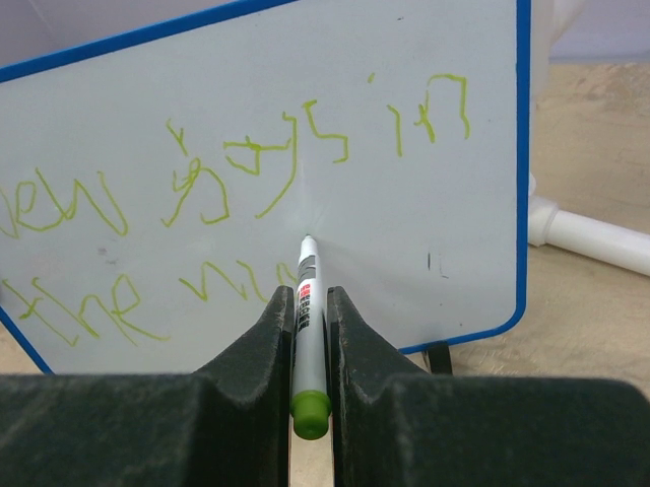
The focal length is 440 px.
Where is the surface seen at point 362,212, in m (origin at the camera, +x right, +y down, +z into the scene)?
(0.017, -0.014, 0.205)

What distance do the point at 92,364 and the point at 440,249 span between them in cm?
21.3

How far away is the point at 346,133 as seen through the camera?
186 mm

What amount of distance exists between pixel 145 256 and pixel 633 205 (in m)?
0.34

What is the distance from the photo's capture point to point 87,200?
0.676ft

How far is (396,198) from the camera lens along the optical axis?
0.659 feet

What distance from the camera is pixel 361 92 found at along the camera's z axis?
0.18 metres

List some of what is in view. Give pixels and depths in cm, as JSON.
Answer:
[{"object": "white marker", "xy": [305, 304], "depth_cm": 13.6}]

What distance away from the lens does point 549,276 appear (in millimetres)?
303

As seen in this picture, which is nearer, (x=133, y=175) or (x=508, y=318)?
(x=133, y=175)

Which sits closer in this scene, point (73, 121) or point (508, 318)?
point (73, 121)

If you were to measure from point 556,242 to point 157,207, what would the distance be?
0.848 feet

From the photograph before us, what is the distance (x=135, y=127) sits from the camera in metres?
0.19

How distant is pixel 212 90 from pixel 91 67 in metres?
0.05

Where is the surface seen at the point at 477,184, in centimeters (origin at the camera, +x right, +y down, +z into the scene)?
(6.8, -2.6, 19.7)

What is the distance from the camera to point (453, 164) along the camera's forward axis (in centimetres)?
19.3

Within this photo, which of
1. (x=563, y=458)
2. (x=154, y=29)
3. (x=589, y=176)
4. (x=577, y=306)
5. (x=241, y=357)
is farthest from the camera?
(x=589, y=176)

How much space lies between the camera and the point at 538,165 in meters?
0.37
